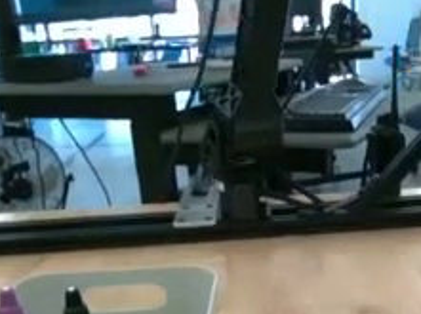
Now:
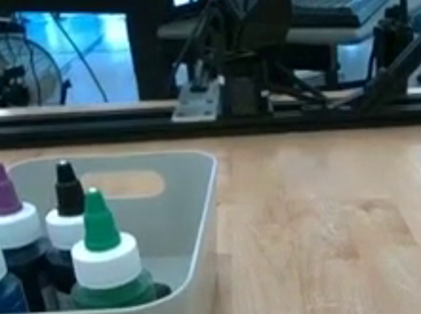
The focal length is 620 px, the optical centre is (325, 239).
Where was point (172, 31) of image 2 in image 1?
[173, 136]
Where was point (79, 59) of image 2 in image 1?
[80, 154]
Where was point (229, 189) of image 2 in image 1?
[229, 295]
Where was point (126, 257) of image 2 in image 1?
out of view
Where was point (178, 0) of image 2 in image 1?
[180, 106]
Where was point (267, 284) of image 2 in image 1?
out of view
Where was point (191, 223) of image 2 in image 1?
out of view
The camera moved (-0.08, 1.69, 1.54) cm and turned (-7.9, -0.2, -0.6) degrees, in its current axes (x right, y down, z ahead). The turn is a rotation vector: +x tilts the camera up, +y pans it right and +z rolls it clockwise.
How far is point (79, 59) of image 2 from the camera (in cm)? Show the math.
In image 1: (80, 154)
Lens distortion: small
Without the rotation = (80, 154) rotated by (7.9, 0.2, 0.6) degrees = (77, 62)
Disparity in y = 62 - 59 = 3 px, too small to triangulate
Depth by eye: about 329.2 cm
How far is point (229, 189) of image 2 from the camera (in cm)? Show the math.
In image 1: (229, 295)
Lens distortion: small
Without the rotation = (229, 295) rotated by (7.9, 0.2, 0.6) degrees = (231, 208)
Disparity in y = 208 - 189 = 19 px
Pixels from centre = 208 - 239 = -31 px
Depth = (focal length * move down - pixels from centre * move ahead) / disparity = (620 * 1.69 - (-31) * 1.54) / 19 = (1047.8 - (-47.74)) / 19 = 1095.54 / 19 = 57.7 cm
